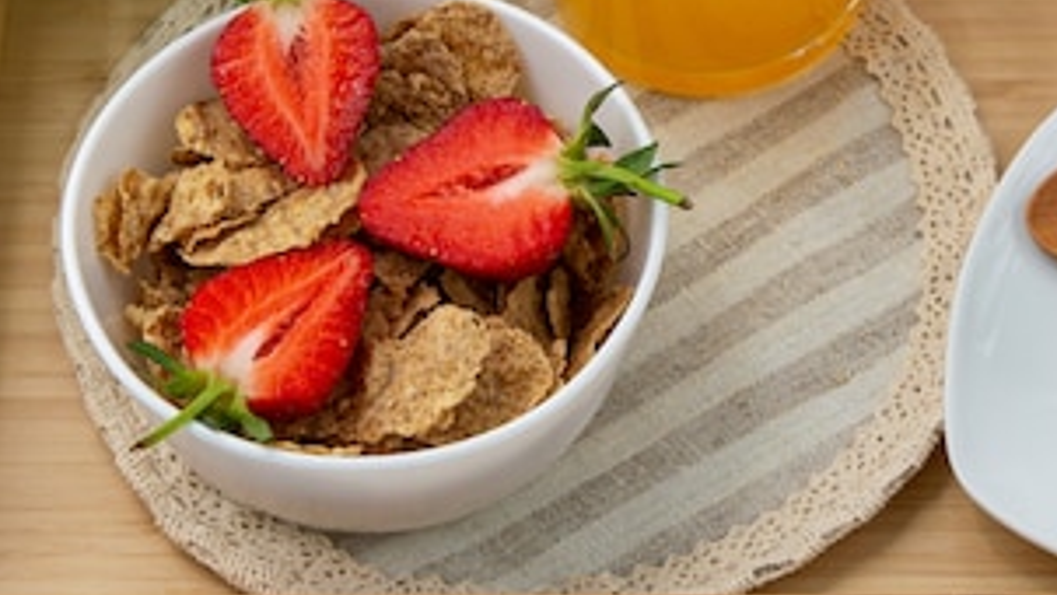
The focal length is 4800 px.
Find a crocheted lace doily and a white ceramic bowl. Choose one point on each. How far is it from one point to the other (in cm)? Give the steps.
Crocheted lace doily: pixel (722, 327), depth ≈ 103.1 cm
White ceramic bowl: pixel (302, 470), depth ≈ 96.2 cm
Gap in the image plane ≈ 8.7 cm
Depth gap = 103.1 - 96.2 = 6.9 cm
Distance = sqrt(gap in the image plane^2 + depth gap^2) = sqrt(8.7^2 + 6.9^2) = 11.1 cm
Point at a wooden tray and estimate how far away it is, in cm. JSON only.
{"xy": [932, 579], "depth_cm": 100.2}
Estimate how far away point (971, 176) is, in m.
1.047
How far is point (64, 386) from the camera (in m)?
1.026
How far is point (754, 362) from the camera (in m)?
1.025
